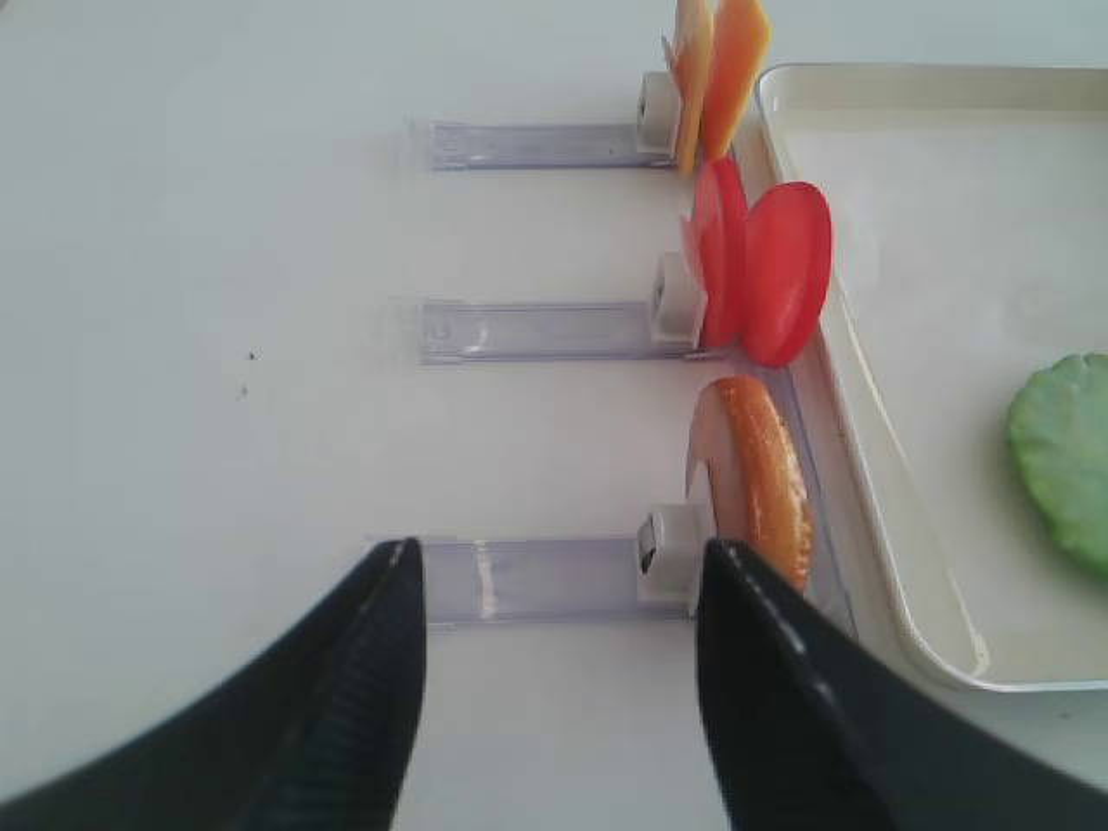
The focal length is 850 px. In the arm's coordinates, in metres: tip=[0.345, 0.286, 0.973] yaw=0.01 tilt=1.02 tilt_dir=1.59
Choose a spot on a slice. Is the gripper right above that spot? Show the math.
Slice: pixel (1060, 414)
Going straight down, the gripper lands at: (562, 825)
Offset right in the image ≈ 0.210 m
Offset up in the image ≈ 0.150 m
Image right, in the arm's axes = (cos(yaw), sin(yaw)) = (cos(0.01), sin(0.01)) = (1.000, 0.010)
Image up, in the arm's axes = (-sin(yaw), cos(yaw)) = (-0.010, 1.000)
Move = offset right × image right + offset up × image up = 0.210 × (1.000, 0.010) + 0.150 × (-0.010, 1.000) = (0.208, 0.152) m
Target = tip + move = (0.345, 0.286) + (0.208, 0.152) = (0.553, 0.438) m
Length of the move = √(0.208² + 0.152²) = 0.258 m
Lined up (within 0.02 m)? 0.258 ≥ 0.02, so no
